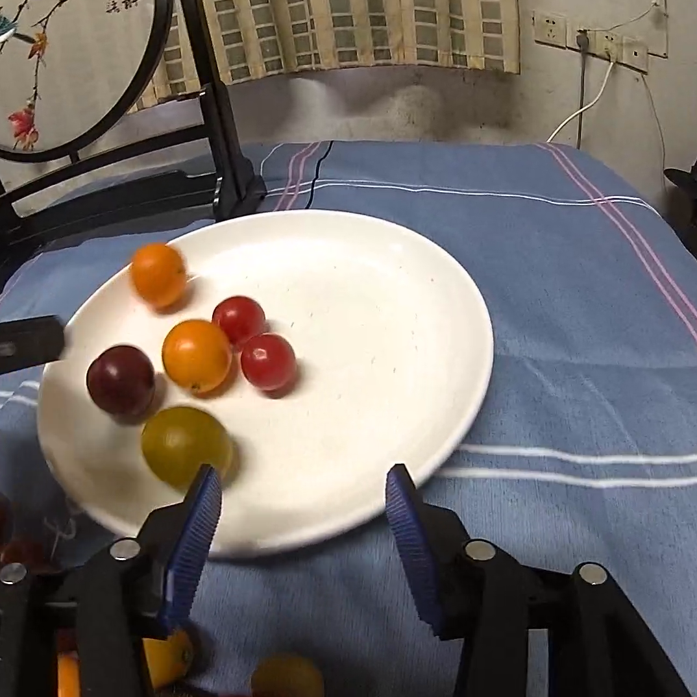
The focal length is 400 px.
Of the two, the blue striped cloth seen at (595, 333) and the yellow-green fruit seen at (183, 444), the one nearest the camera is the yellow-green fruit.
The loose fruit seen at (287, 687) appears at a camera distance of 4 inches.
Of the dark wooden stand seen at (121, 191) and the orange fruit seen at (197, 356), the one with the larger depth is the dark wooden stand.
